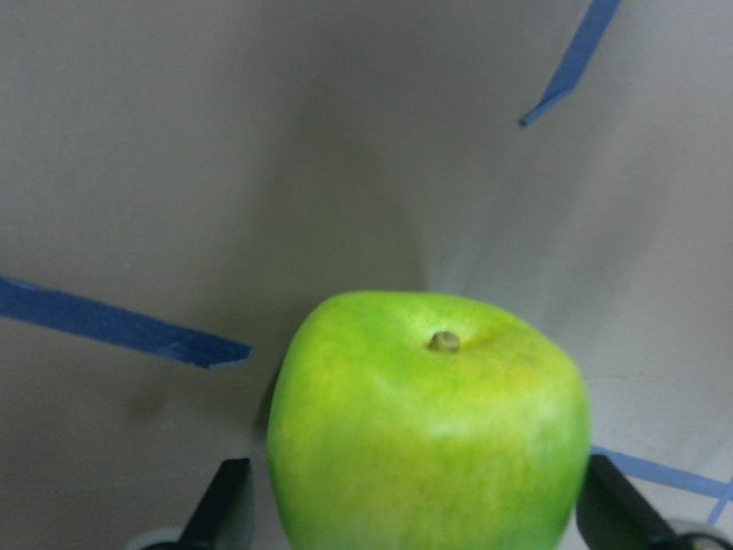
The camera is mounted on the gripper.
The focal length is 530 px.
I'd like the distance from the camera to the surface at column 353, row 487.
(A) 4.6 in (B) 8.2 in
(A) 4.6 in
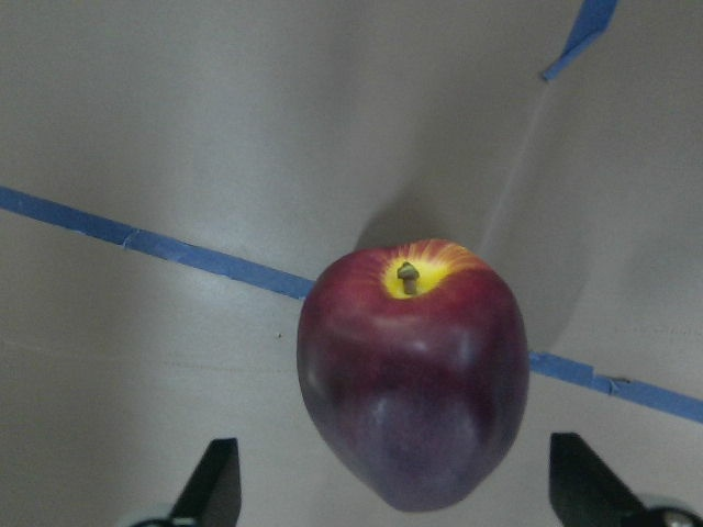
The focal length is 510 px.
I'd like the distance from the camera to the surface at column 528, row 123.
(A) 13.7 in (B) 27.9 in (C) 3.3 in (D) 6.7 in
(D) 6.7 in
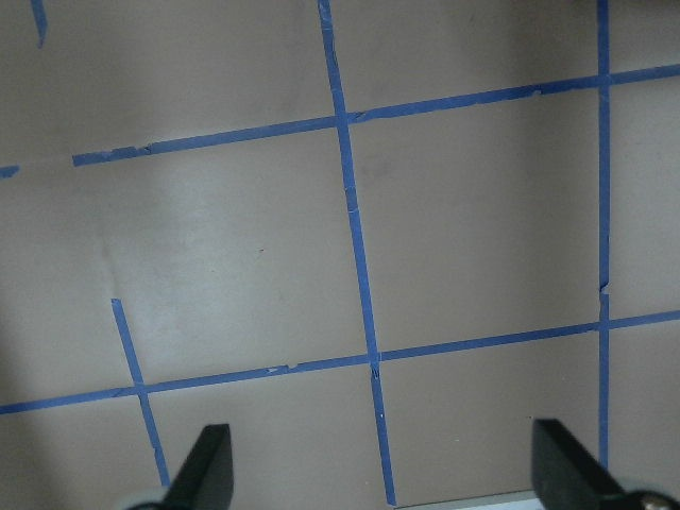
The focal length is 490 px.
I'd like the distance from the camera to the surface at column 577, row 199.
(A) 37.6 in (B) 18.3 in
(B) 18.3 in
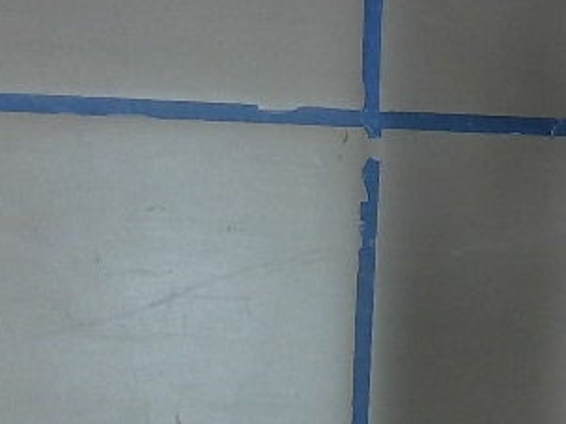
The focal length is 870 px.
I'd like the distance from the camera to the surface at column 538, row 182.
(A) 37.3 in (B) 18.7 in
(B) 18.7 in
